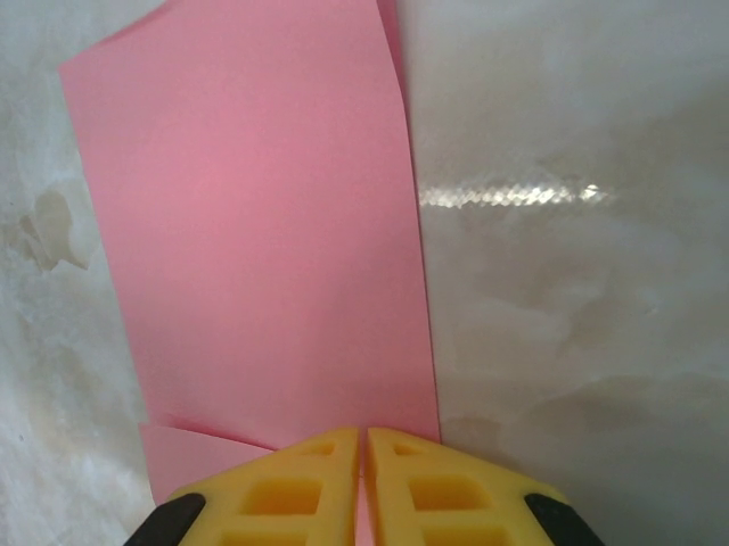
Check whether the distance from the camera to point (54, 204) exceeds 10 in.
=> no
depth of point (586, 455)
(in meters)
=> It's roughly 0.069 m from the lens.
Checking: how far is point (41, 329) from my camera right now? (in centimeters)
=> Its depth is about 17.4 cm.
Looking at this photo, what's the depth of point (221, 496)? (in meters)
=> Somewhere near 0.063 m.
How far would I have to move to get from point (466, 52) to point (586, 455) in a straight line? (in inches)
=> Just about 2.5 in.
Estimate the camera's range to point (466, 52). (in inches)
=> It's about 2.6 in away.
